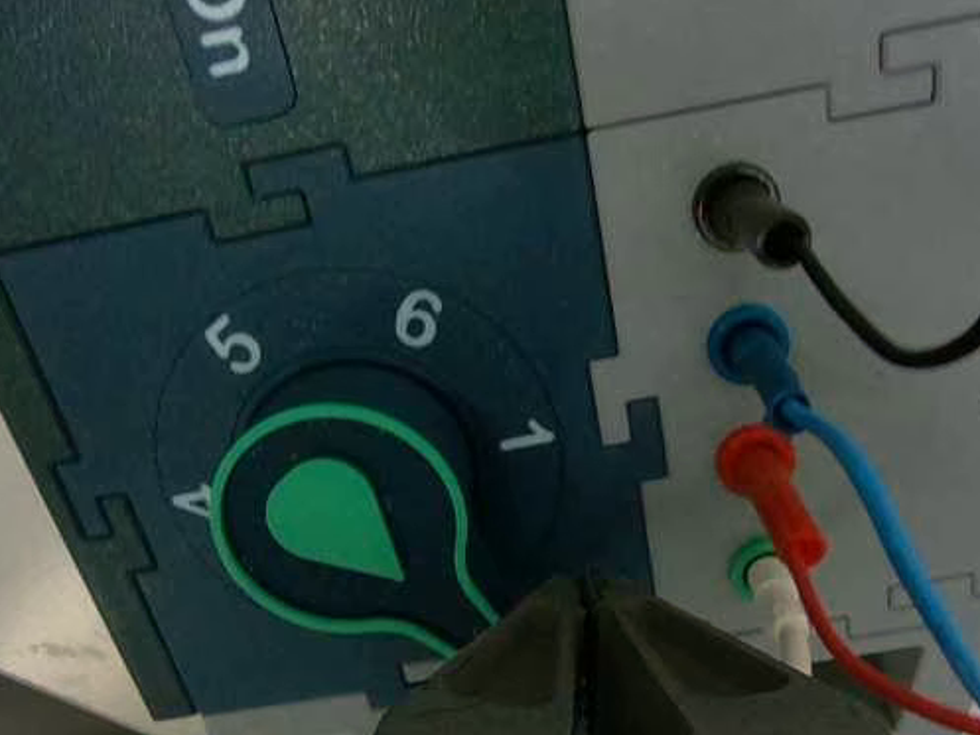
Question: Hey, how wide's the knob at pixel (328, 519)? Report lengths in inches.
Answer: 1.6 inches

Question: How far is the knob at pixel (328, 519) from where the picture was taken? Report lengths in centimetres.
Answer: 13.2 centimetres

